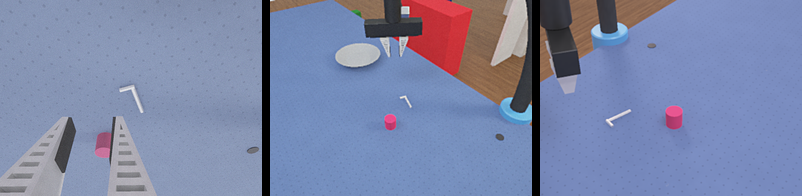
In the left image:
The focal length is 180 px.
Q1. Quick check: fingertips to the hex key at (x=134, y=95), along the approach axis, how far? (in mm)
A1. 110 millimeters

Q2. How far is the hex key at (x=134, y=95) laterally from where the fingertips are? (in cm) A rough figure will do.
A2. 3 centimeters to the right

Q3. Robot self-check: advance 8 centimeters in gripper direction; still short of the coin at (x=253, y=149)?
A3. yes

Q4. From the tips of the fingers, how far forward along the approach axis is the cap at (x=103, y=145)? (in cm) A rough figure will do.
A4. 9 centimeters

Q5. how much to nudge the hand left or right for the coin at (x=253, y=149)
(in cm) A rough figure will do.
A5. 26 centimeters to the right

